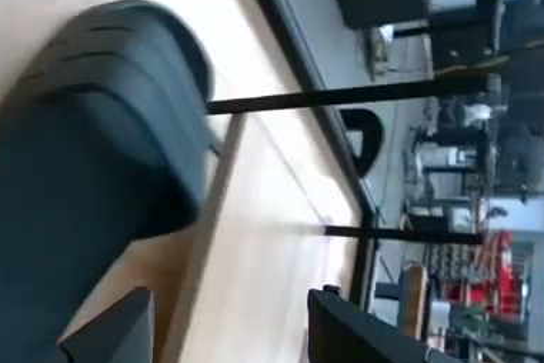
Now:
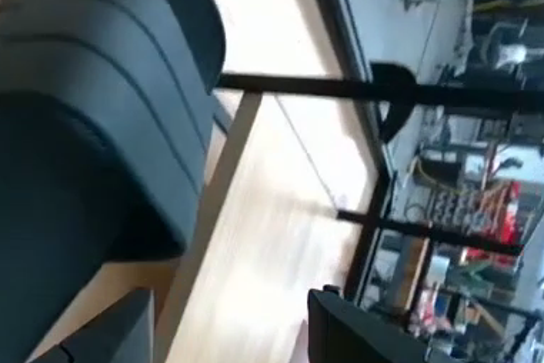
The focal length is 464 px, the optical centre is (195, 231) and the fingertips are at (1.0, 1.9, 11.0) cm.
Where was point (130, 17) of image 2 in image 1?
[150, 44]
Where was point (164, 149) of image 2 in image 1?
[182, 137]
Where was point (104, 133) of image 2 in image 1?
[141, 116]
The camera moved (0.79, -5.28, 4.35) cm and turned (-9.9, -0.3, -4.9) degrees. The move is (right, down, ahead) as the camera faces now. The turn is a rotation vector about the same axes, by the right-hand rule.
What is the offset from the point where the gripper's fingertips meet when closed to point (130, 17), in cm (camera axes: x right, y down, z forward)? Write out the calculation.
In image 1: (150, 44)
Lens distortion: small
With the camera's turn undone = (150, 44) rotated by (9.9, 0.3, 4.9) degrees = (170, -61)
Disparity in y = -61 − 17 = -78 px
Pixels from centre = -61 − 231 = -292 px
Depth = (focal length × move down − pixels from centre × move ahead) ÷ disparity = (464 × (-5.28) − (-292) × 4.35) ÷ (-78) = (-2449.92 − (-1270.2)) ÷ (-78) = -1179.72 ÷ (-78) = 15.1 cm
Right of the camera = (x − centre x) × depth ÷ focal length = (130 − 195) × 15.1 ÷ 464 = -2.1 cm
Down from the camera = (y − centre y) × depth ÷ focal length = (17 − 231) × 15.1 ÷ 464 = -7.0 cm
From the fingertips = (right, down, depth) − fingertips = (-2.1, -7.0, 15.1) − (1.0, 1.9, 11.0) = (-3.1, -8.9, 4.1) cm
Between the fingers? no
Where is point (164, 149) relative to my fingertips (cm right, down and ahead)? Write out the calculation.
In image 1: (182, 137)
Lens distortion: small
With the camera's turn undone = (182, 137) rotated by (9.9, 0.3, 4.9) degrees = (196, 49)
Disparity in y = 49 − 149 = -100 px
Pixels from centre = 49 − 231 = -182 px
Depth = (focal length × move down − pixels from centre × move ahead) ÷ disparity = (464 × (-5.28) − (-182) × 4.35) ÷ (-100) = (-2449.92 − (-791.7)) ÷ (-100) = -1658.22 ÷ (-100) = 16.6 cm
Right of the camera = (x − centre x) × depth ÷ focal length = (164 − 195) × 16.6 ÷ 464 = -1.1 cm
Down from the camera = (y − centre y) × depth ÷ focal length = (149 − 231) × 16.6 ÷ 464 = -2.9 cm
From the fingertips = (right, down, depth) − fingertips = (-1.1, -2.9, 16.6) − (1.0, 1.9, 11.0) = (-2.1, -4.8, 5.6) cm
Between the fingers? no
